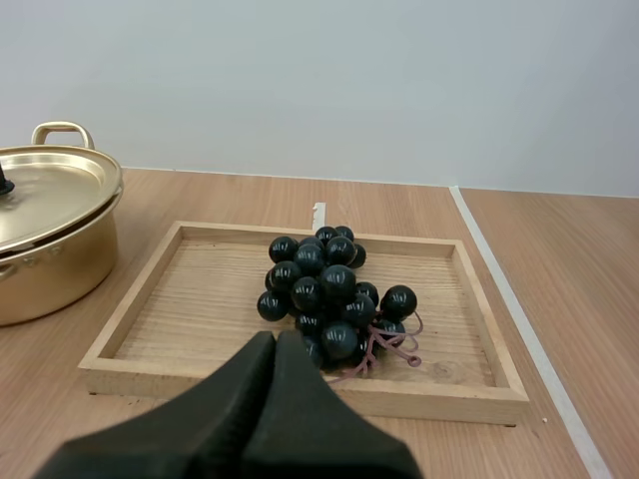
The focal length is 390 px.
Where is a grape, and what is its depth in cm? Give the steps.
Position in the image: (329, 289)
Edges: (337, 264), (337, 303)
Span in the image = 303 - 264 = 39 px
Actual span: about 2.3 cm
Distance from the camera = focal length * actual span / span in the image = 390 * 2.3 / 39 = 23.0 cm
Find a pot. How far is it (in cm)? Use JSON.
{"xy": [50, 230], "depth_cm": 24.3}
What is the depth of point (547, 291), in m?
0.333
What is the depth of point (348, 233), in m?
0.328
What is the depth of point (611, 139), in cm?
44.5
